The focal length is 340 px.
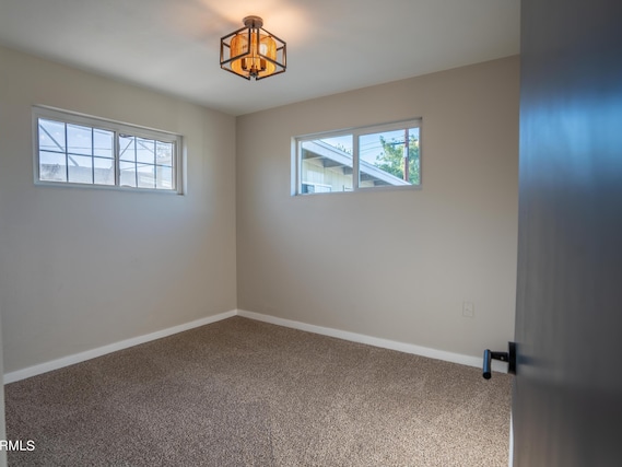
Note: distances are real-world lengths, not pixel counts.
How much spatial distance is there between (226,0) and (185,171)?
194 centimetres

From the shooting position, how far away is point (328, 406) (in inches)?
81.6

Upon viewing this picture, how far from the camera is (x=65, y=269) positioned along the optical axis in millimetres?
2645

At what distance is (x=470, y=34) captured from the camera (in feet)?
7.28

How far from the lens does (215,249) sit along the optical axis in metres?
3.86

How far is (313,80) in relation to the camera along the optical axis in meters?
2.94

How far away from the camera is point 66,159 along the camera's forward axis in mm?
2693

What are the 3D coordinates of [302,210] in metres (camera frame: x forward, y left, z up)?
(3.55, 0.09, 0.24)

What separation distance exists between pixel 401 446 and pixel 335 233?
77.5 inches

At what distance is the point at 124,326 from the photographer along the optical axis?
9.91ft

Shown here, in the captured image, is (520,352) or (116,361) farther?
(116,361)

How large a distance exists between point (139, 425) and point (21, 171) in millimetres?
1957

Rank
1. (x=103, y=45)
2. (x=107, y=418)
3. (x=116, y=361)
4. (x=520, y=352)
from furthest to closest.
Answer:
(x=116, y=361) > (x=103, y=45) > (x=107, y=418) > (x=520, y=352)

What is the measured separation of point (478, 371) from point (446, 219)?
1186 mm

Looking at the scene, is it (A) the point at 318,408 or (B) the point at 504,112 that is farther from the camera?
(B) the point at 504,112

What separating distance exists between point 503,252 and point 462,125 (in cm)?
102

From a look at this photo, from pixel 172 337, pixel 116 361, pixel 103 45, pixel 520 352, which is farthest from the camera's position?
pixel 172 337

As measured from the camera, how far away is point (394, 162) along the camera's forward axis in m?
3.05

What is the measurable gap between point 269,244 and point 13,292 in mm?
2198

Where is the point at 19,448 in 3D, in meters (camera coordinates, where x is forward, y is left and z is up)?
(1.64, 1.42, -1.05)

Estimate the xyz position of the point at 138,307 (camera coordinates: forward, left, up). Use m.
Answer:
(3.12, 1.60, -0.69)

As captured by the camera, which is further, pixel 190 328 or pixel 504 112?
pixel 190 328

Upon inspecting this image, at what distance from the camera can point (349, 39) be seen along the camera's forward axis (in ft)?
7.46
